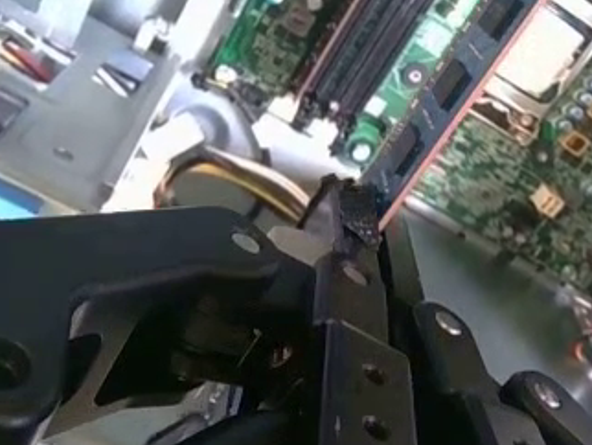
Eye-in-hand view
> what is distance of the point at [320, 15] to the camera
31.4 centimetres
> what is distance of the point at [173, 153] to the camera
32.0 centimetres
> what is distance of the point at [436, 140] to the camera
14.6 centimetres
